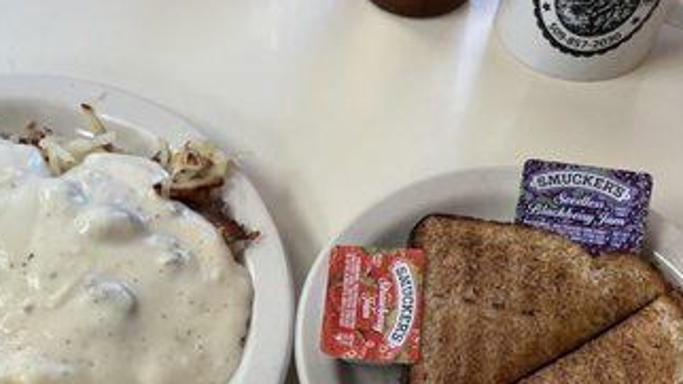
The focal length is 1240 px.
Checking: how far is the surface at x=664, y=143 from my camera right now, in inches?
around 20.4 in
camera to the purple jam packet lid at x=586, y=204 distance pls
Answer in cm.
around 45.5 cm
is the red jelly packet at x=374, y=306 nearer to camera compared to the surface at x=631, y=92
yes
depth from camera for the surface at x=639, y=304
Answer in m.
around 0.441 m
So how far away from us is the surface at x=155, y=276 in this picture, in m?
around 0.454 m
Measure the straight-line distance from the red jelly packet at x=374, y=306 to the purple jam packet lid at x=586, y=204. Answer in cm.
around 8.9 cm
